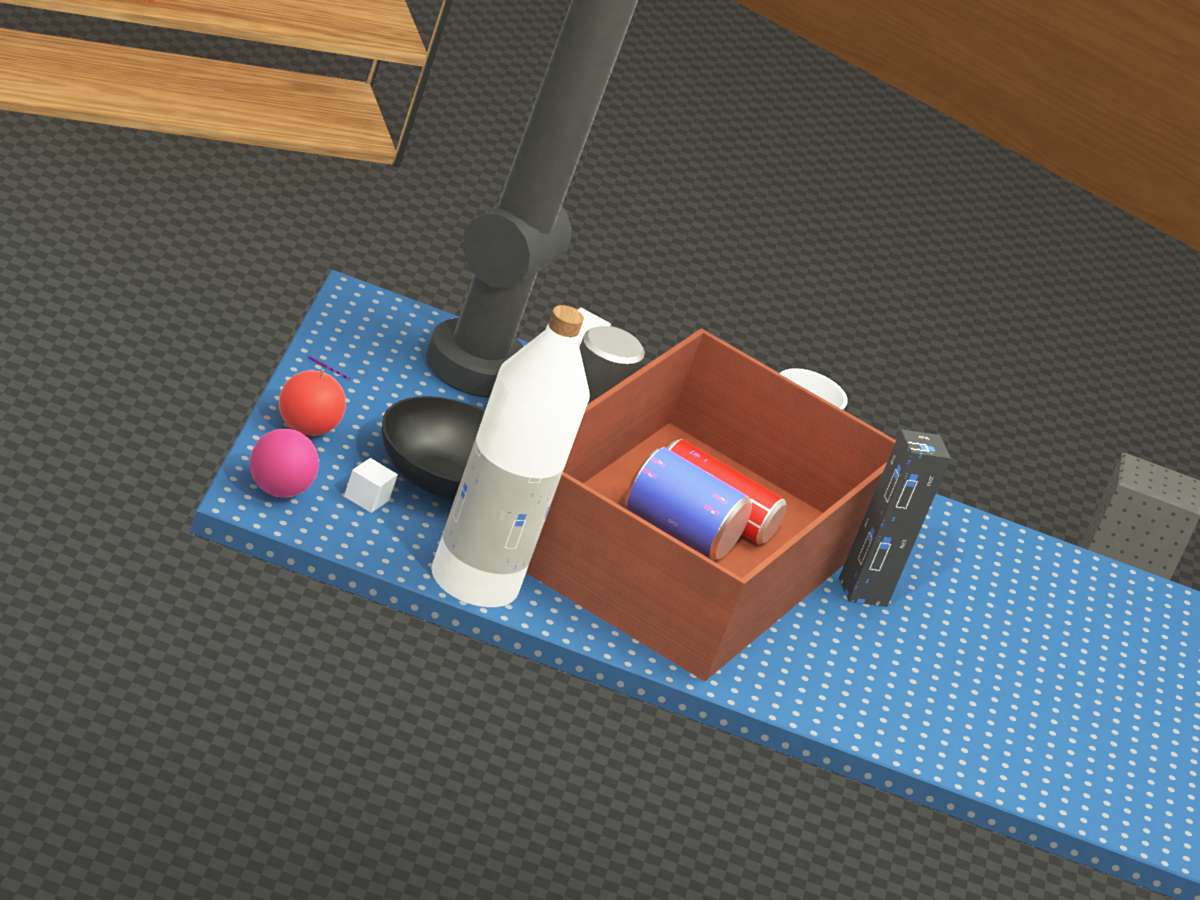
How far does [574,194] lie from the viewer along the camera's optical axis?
5.75 metres

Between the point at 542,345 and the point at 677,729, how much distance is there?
133.7cm

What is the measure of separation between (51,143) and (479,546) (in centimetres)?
210.2

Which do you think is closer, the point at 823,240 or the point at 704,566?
the point at 704,566

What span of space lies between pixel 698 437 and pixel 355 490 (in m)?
0.46

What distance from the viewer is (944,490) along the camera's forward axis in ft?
17.51

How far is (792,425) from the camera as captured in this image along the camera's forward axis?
3.82 metres

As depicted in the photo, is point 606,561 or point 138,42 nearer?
point 606,561

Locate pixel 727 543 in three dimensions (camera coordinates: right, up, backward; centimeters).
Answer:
(12.9, -9.4, -368.8)

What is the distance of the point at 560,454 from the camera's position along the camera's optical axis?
11.263ft

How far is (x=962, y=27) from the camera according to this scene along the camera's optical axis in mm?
6345

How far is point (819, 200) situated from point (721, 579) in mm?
2590

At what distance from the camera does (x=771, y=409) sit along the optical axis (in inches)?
150.59

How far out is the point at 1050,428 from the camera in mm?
5591

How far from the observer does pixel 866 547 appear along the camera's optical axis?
12.105 ft

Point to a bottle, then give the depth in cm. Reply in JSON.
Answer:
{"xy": [514, 467], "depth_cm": 342.5}

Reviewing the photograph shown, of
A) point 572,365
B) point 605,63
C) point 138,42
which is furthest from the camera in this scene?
point 138,42

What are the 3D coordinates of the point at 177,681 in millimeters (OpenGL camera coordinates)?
(-510, -279, -4406)

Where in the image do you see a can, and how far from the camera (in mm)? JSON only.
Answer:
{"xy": [688, 503], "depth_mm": 3662}
